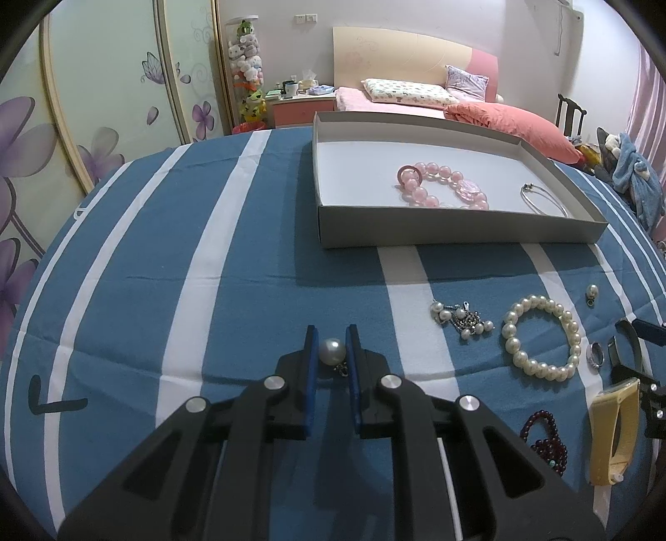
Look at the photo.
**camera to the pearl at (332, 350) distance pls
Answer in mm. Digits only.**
114

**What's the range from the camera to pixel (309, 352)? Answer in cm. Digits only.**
9.7

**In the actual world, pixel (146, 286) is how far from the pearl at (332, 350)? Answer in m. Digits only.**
0.141

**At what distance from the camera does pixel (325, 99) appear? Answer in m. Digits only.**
1.475

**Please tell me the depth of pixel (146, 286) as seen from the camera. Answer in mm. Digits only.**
149

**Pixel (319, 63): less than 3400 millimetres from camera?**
Yes

